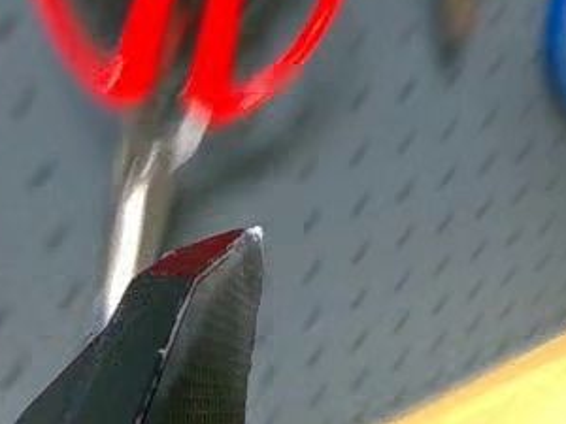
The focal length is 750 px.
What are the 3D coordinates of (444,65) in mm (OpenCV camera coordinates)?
(68, -63, 309)

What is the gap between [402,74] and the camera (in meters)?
0.302

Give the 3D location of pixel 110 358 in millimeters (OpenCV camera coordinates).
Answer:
(-16, 14, 74)

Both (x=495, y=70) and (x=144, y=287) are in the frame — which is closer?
(x=144, y=287)

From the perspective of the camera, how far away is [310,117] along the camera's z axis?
0.289 meters

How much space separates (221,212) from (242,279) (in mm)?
192

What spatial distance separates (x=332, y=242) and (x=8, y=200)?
13.0 cm

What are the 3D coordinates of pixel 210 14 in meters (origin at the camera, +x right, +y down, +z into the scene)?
(-0.020, -0.056, 0.214)

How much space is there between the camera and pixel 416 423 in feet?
1.275

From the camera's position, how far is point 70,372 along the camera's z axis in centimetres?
7.5

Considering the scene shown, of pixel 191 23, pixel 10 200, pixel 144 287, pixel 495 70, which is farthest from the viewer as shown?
pixel 495 70

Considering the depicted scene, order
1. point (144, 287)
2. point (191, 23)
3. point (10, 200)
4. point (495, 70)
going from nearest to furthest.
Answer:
1. point (144, 287)
2. point (191, 23)
3. point (10, 200)
4. point (495, 70)

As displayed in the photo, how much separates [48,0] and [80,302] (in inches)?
4.76

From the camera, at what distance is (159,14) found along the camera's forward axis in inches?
8.28

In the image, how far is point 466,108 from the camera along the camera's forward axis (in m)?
0.326

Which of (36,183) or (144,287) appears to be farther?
(36,183)

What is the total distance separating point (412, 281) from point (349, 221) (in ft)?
0.187

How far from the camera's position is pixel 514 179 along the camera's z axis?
0.361m

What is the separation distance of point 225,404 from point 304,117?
20.9cm

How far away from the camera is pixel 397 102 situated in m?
0.307

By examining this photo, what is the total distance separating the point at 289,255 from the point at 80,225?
86 millimetres

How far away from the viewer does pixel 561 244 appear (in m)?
0.401

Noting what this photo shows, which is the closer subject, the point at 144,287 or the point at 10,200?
the point at 144,287
